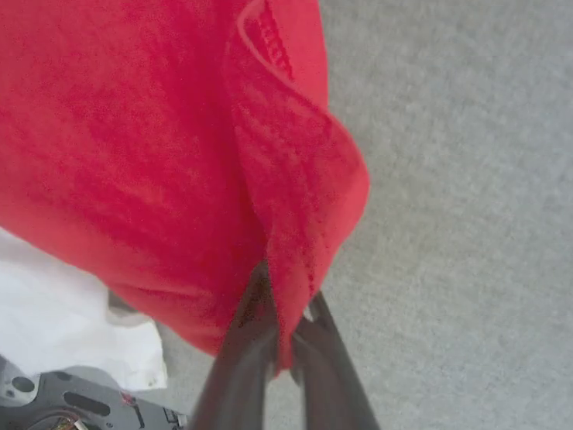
[request] What's the extra depth of pixel (x=142, y=418) beyond pixel (x=533, y=369)? Round it.
[reply] ~30 cm
